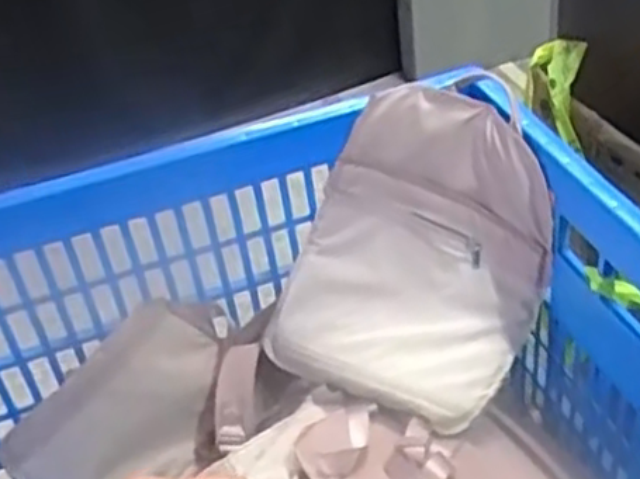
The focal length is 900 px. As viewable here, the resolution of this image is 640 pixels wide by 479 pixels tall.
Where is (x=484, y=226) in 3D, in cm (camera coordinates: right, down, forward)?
(18.9, -1.5, 102.4)

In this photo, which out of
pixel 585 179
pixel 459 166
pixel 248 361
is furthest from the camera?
pixel 248 361

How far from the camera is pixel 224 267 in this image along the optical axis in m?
1.108

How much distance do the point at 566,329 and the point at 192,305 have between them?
17.62 inches

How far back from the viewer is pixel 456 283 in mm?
1040

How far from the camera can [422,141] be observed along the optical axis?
40.62 inches

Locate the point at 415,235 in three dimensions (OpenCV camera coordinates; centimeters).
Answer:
(11.3, -0.5, 106.3)

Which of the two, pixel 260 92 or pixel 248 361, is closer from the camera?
pixel 248 361

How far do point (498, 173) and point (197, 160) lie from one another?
0.336 metres

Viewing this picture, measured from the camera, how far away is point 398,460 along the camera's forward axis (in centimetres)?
92.7

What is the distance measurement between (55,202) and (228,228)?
19.3 cm

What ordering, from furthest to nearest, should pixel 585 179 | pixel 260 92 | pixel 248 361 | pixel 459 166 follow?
pixel 260 92 > pixel 248 361 > pixel 459 166 > pixel 585 179

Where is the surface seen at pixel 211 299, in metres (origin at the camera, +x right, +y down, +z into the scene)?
(-0.131, 0.074, 1.120)

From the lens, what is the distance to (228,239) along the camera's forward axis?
1.083 metres

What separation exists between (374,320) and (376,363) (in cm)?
6.2

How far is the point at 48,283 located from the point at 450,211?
0.466 m

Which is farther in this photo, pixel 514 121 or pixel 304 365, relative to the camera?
pixel 304 365

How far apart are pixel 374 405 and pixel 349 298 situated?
0.140 metres

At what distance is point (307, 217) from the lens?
1.094 m

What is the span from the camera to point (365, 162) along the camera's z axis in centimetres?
106.5

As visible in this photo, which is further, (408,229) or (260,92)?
(260,92)

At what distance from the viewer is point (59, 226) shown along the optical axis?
1010 mm

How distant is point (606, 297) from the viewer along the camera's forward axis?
88.1cm
